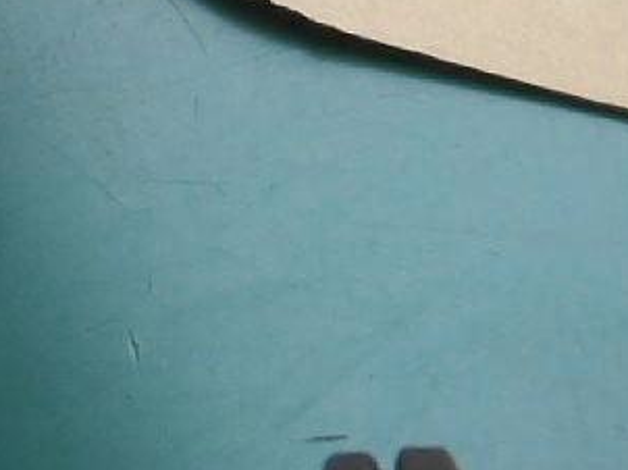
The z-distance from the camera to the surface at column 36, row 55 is 29 centimeters.
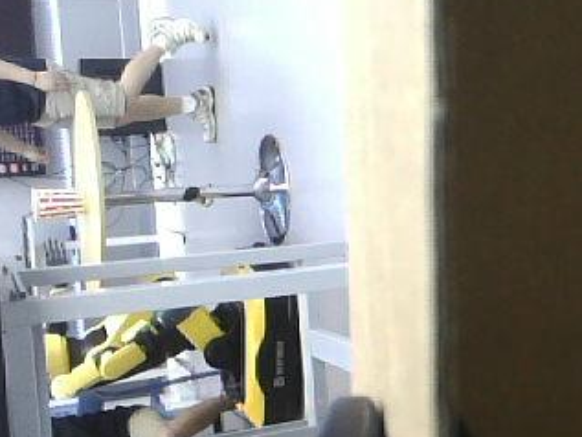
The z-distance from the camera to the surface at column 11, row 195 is 462 centimeters.
